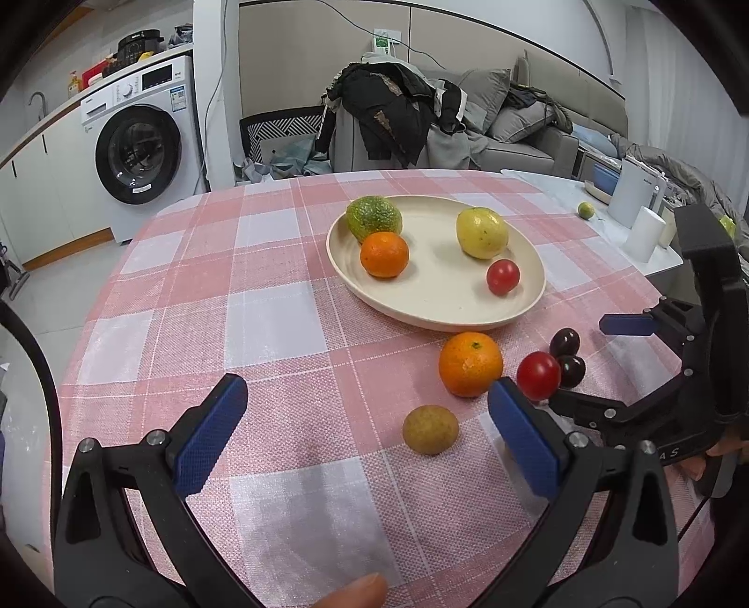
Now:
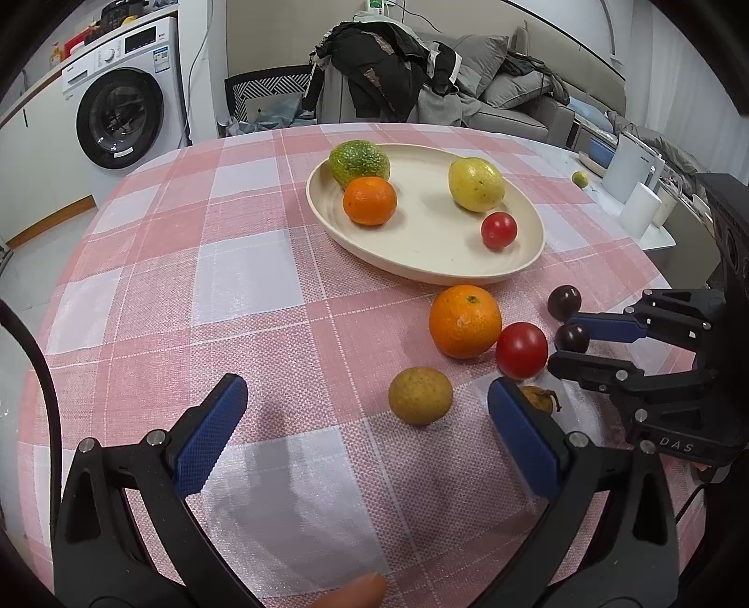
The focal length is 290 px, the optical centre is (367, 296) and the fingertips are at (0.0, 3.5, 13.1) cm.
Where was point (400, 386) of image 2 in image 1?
[412, 421]
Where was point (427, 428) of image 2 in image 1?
[436, 457]
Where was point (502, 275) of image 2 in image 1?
[505, 320]
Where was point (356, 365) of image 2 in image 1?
[374, 404]
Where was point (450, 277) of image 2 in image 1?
[457, 325]
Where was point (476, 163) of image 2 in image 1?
[481, 213]
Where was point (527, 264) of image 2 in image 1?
[529, 307]
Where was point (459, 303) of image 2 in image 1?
[464, 349]
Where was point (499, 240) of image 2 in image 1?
[502, 287]
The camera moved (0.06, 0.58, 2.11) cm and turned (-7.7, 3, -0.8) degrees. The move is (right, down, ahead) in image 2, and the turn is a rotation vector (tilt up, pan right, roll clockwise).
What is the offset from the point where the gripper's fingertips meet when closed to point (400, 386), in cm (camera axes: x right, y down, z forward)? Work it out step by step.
Same point in image 1: (412, 421)
Lens distortion: small
Corrected for the turn = (412, 421) rotated by (7.7, -3, 0.8) degrees = (393, 377)
Shift in y = 377 - 386 = -9 px, too small to triangulate
Depth ≈ 11.1 cm
Right of the camera ≈ 1.3 cm
Down from the camera ≈ 3.6 cm
Offset = (right, down, depth) - fingertips = (1.3, 3.6, 11.1) - (0.0, 3.5, 13.1) = (1.3, 0.1, -2.0) cm
Is that point where the fingertips would close? yes
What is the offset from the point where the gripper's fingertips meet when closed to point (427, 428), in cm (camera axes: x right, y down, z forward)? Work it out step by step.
Same point in image 1: (436, 457)
Lens distortion: too large to triangulate
Depth ≈ 11.9 cm
Right of the camera ≈ 2.7 cm
Down from the camera ≈ 6.0 cm
Offset = (right, down, depth) - fingertips = (2.7, 6.0, 11.9) - (0.0, 3.5, 13.1) = (2.7, 2.5, -1.2) cm
Is that point where the fingertips would close? no
